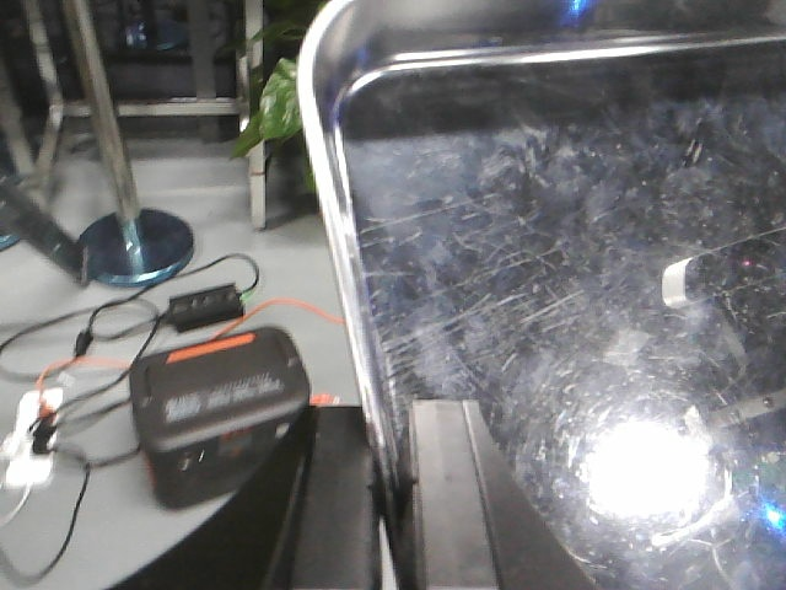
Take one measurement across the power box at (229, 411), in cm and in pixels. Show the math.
Actual size ≈ 32.7 cm
Endpoints: (137, 440), (310, 387)
Size in the image = √((310 - 137)² + (440 - 387)²) = 181 px
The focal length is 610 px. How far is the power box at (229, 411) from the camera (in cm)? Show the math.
Distance from the camera = focal length × actual size / size in the image = 610 × 32.7 / 181 = 110.2 cm
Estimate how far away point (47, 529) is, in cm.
105.0
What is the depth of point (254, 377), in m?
1.228
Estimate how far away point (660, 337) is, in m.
0.183
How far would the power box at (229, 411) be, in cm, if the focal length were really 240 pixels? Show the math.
Distance from the camera = focal length × actual size / size in the image = 240 × 32.7 / 181 = 43.4 cm
